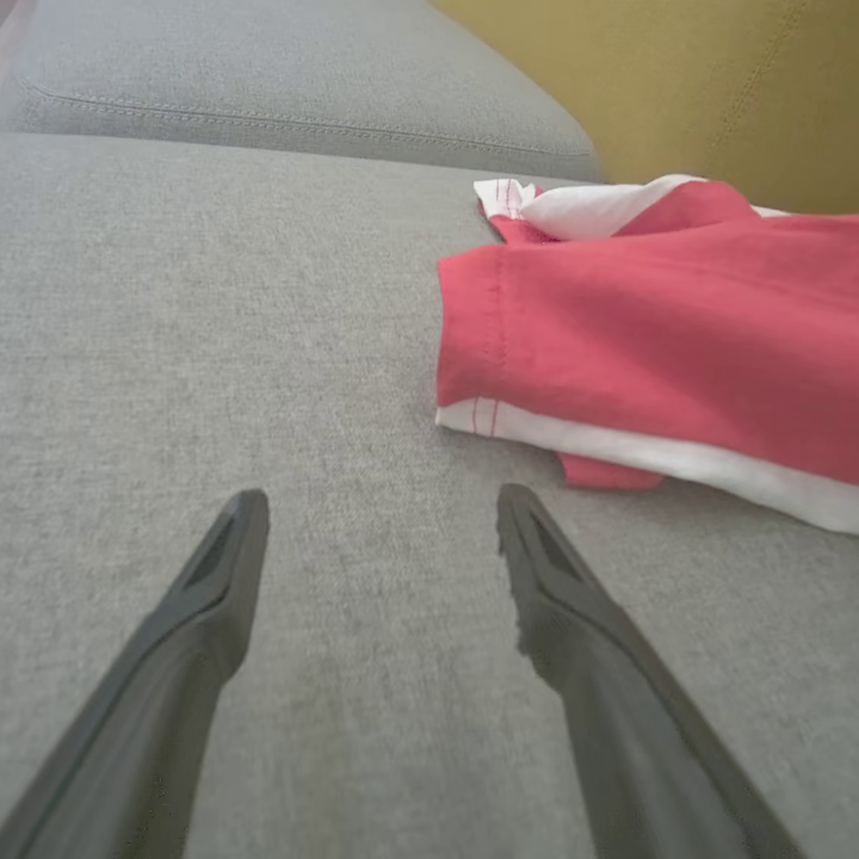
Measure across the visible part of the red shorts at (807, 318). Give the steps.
Real size ≈ 8.7 cm
Opposite edges: (773, 508), (826, 216)
Apparent size = √((826 - 773)² + (508 - 216)²) = 297 px
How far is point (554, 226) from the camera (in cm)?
23.5
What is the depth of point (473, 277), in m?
0.153
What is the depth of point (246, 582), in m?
0.086
